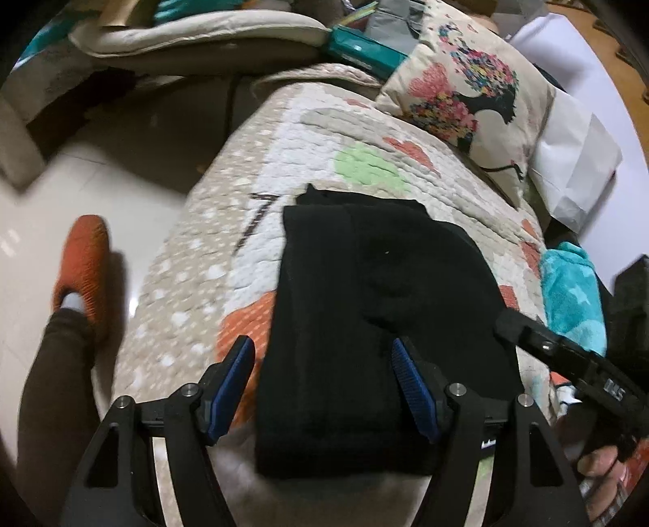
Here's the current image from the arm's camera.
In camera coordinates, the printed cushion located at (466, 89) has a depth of 0.29 m.
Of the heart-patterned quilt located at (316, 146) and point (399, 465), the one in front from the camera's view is point (399, 465).
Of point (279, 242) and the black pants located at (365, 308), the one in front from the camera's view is the black pants located at (365, 308).
